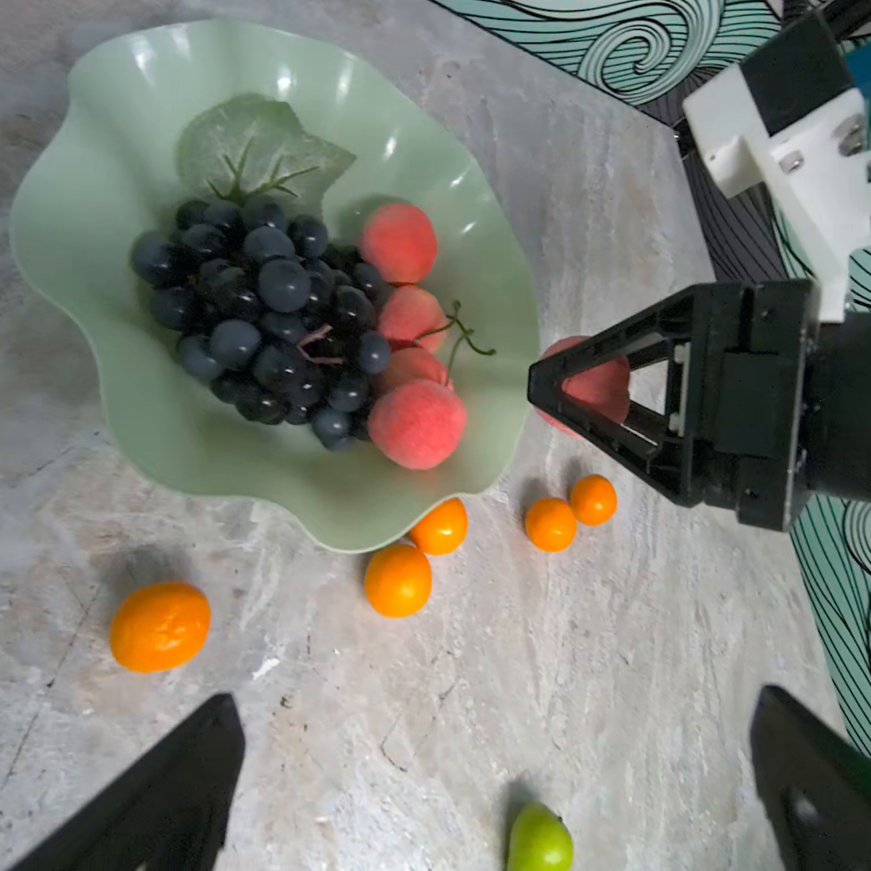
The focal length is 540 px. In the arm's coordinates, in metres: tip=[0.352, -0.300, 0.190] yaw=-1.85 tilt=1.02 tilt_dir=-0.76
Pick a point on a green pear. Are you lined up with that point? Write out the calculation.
Green pear: pixel (539, 836)
Spot straight below the gripper: (238, 677)
Gap right in the image ≈ 0.149 m
Gap up in the image ≈ -0.072 m
Image right, in the arm's axes = (cos(yaw), sin(yaw)) = (cos(-1.85), sin(-1.85)) = (-0.276, -0.961)
Image up, in the arm's axes = (-sin(yaw), cos(yaw)) = (0.961, -0.276)
Move = gap right × image right + gap up × image up = 0.149 × (-0.276, -0.961) + (-0.072) × (0.961, -0.276) = (-0.110, -0.123) m
New position = tip + move = (0.352, -0.300) + (-0.110, -0.123) = (0.242, -0.423) m
Distance to move = √((-0.110)² + (-0.123)²) = 0.165 m
Lined up (within 0.02 m)? 0.165 ≥ 0.02, so no
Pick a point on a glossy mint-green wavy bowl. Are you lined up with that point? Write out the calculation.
Glossy mint-green wavy bowl: pixel (101, 191)
Spot straight below the gripper: (238, 677)
Gap right in the image ≈ -0.087 m
Gap up in the image ≈ 0.156 m
Image right, in the arm's axes = (cos(yaw), sin(yaw)) = (cos(-1.85), sin(-1.85)) = (-0.276, -0.961)
Image up, in the arm's axes = (-sin(yaw), cos(yaw)) = (0.961, -0.276)
Move = gap right × image right + gap up × image up = -0.087 × (-0.276, -0.961) + 0.156 × (0.961, -0.276) = (0.174, 0.041) m
New position = tip + move = (0.352, -0.300) + (0.174, 0.041) = (0.526, -0.259) m
Distance to move = √(0.174² + 0.041²) = 0.179 m
Lined up (within 0.02 m)? 0.179 ≥ 0.02, so no
